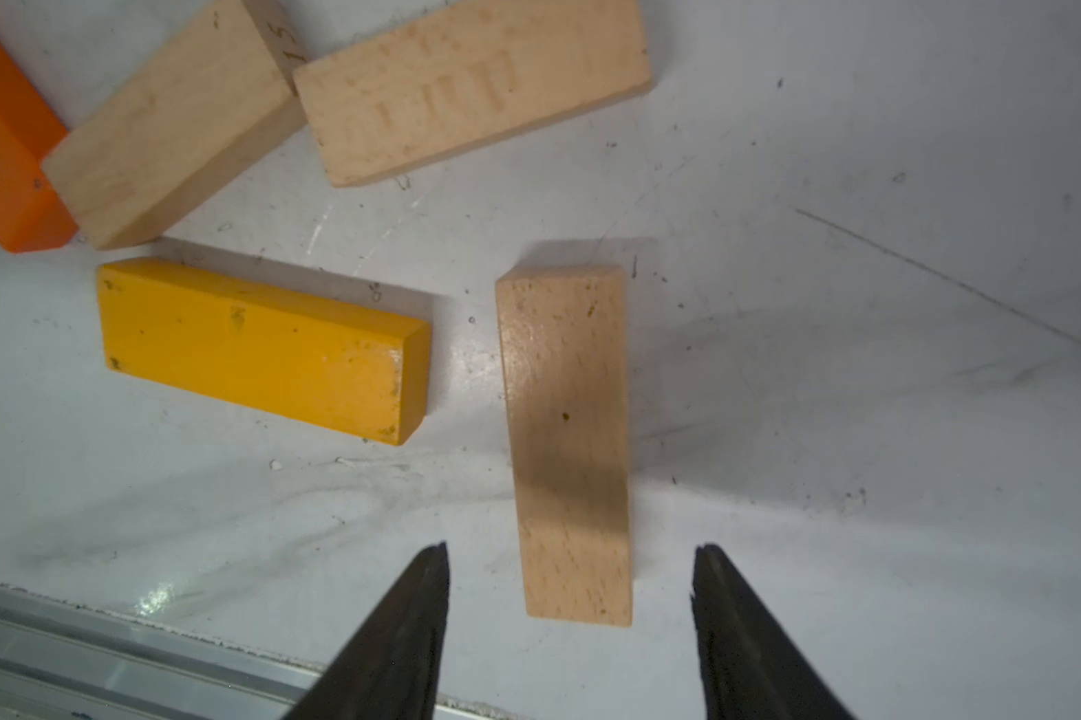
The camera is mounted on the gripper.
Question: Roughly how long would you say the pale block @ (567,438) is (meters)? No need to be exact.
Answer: About 0.09 meters.

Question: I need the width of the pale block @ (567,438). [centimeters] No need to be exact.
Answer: About 3 centimeters.

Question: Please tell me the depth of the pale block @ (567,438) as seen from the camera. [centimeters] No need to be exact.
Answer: About 11 centimeters.

